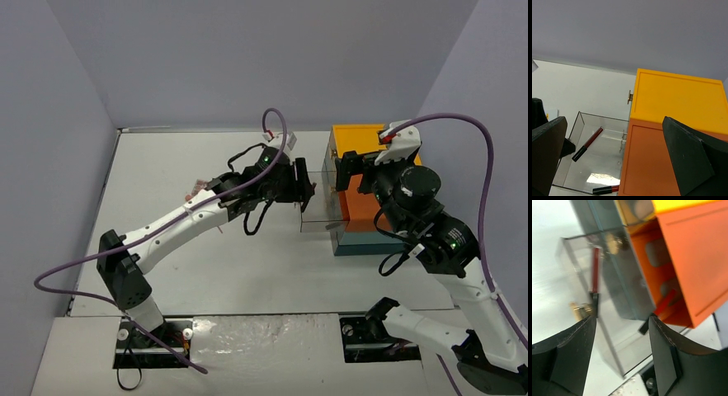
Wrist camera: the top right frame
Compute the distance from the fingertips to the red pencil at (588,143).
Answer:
26.5 centimeters.
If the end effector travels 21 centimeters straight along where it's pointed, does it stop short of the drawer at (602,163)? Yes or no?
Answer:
No.
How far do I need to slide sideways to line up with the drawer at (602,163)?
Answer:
Left by 3.5 centimeters.
